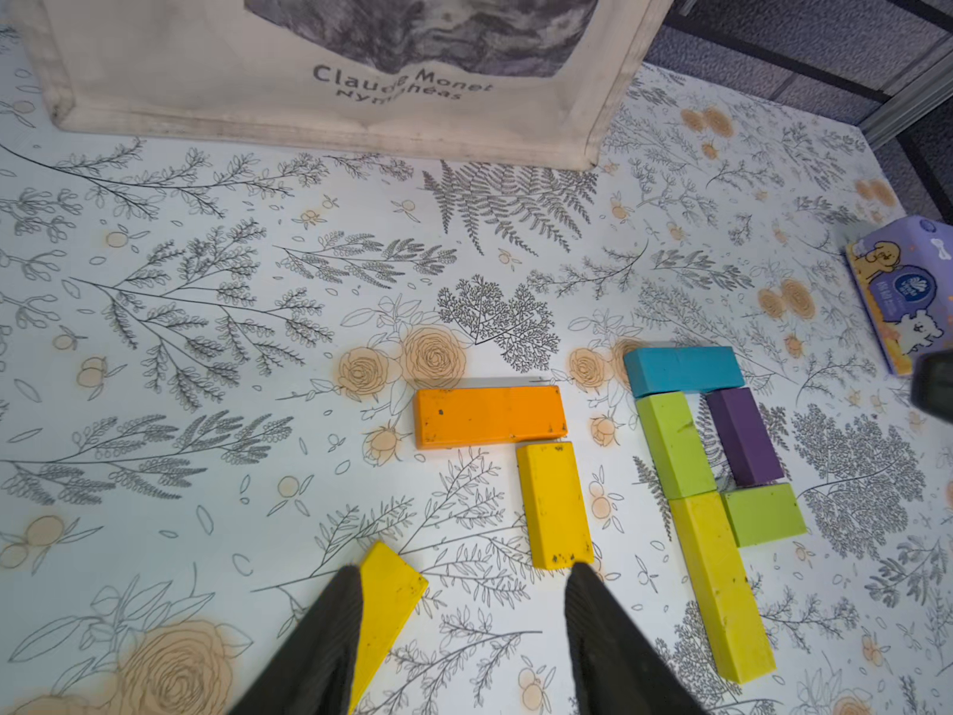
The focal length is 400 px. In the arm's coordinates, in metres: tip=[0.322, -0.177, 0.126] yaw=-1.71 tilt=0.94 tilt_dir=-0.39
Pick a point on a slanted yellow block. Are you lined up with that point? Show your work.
Slanted yellow block: pixel (391, 594)
Where the gripper would land if lowered straight down: (389, 567)
Gap right in the picture ≈ 0.002 m
Gap up in the picture ≈ -0.010 m
Picture right, in the arm's axes = (cos(yaw), sin(yaw)) = (cos(-1.71), sin(-1.71)) = (-0.139, -0.990)
Picture up, in the arm's axes = (-sin(yaw), cos(yaw)) = (0.990, -0.139)
Move = gap right * picture right + gap up * picture up = 0.002 * (-0.139, -0.990) + (-0.010) * (0.990, -0.139) = (-0.010, -0.001) m
Target = tip + move = (0.322, -0.177) + (-0.010, -0.001) = (0.312, -0.178) m
Distance to move = sqrt((-0.010)^2 + (-0.001)^2) = 0.010 m
Lined up (within 0.02 m)? 0.010 < 0.02, so yes
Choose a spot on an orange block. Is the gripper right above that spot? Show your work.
Orange block: pixel (489, 416)
Where the gripper would land if lowered straight down: (389, 567)
Gap right in the picture ≈ 0.051 m
Gap up in the picture ≈ 0.070 m
Picture right, in the arm's axes = (cos(yaw), sin(yaw)) = (cos(-1.71), sin(-1.71)) = (-0.139, -0.990)
Picture up, in the arm's axes = (-sin(yaw), cos(yaw)) = (0.990, -0.139)
Move = gap right * picture right + gap up * picture up = 0.051 * (-0.139, -0.990) + 0.070 * (0.990, -0.139) = (0.062, -0.060) m
Target = tip + move = (0.322, -0.177) + (0.062, -0.060) = (0.384, -0.237) m
Distance to move = sqrt(0.062^2 + (-0.060)^2) = 0.086 m
Lined up (within 0.02 m)? 0.086 >= 0.02, so no
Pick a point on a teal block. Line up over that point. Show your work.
Teal block: pixel (682, 370)
Where the gripper would land if lowered straight down: (389, 567)
Gap right in the picture ≈ 0.193 m
Gap up in the picture ≈ 0.112 m
Picture right, in the arm's axes = (cos(yaw), sin(yaw)) = (cos(-1.71), sin(-1.71)) = (-0.139, -0.990)
Picture up, in the arm's axes = (-sin(yaw), cos(yaw)) = (0.990, -0.139)
Move = gap right * picture right + gap up * picture up = 0.193 * (-0.139, -0.990) + 0.112 * (0.990, -0.139) = (0.084, -0.207) m
Target = tip + move = (0.322, -0.177) + (0.084, -0.207) = (0.406, -0.384) m
Distance to move = sqrt(0.084^2 + (-0.207)^2) = 0.223 m
Lined up to begin with (within 0.02 m)? 0.223 >= 0.02, so no
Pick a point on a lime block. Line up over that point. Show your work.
Lime block: pixel (676, 445)
Where the gripper would land if lowered straight down: (389, 567)
Gap right in the picture ≈ 0.175 m
Gap up in the picture ≈ 0.062 m
Picture right, in the arm's axes = (cos(yaw), sin(yaw)) = (cos(-1.71), sin(-1.71)) = (-0.139, -0.990)
Picture up, in the arm's axes = (-sin(yaw), cos(yaw)) = (0.990, -0.139)
Move = gap right * picture right + gap up * picture up = 0.175 * (-0.139, -0.990) + 0.062 * (0.990, -0.139) = (0.037, -0.182) m
Target = tip + move = (0.322, -0.177) + (0.037, -0.182) = (0.359, -0.359) m
Distance to move = sqrt(0.037^2 + (-0.182)^2) = 0.186 m
Lined up to begin with (within 0.02 m)? 0.186 >= 0.02, so no
